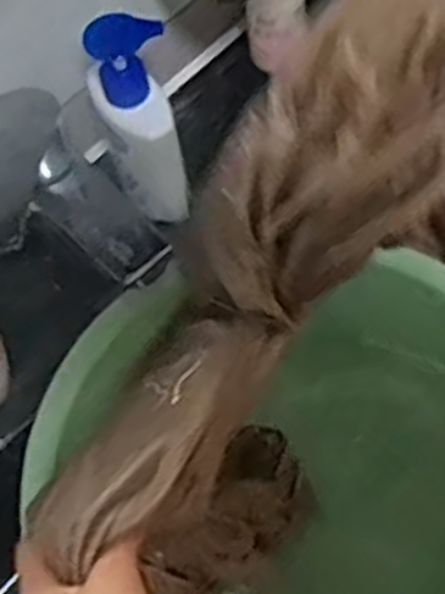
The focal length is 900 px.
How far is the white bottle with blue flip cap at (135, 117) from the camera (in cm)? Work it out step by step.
Opposite edges: (121, 12), (153, 221)
Real size ≈ 14.1 cm
Size in pixels = √((153 − 121)² + (221 − 12)²) = 211 px
Distance = focal length × real size ÷ size in pixels = 900 × 14.1 ÷ 211 = 60.1 cm
